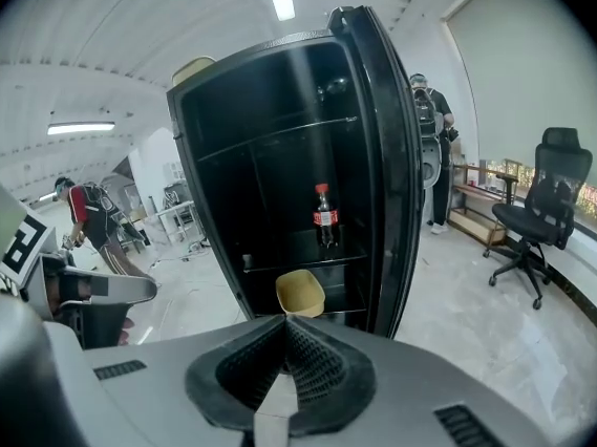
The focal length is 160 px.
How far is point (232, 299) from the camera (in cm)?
115.9
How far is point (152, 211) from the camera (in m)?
3.16
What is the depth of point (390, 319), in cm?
29.3
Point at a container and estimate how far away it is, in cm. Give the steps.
Position in the image: (300, 294)
Edges: (279, 302), (321, 288)
Size in the image = √((321 − 279)² + (302 − 288)²) = 44 px
Actual size ≈ 11.8 cm
Depth = focal length × actual size ÷ size in the image = 160 × 11.8 ÷ 44 = 42.9 cm
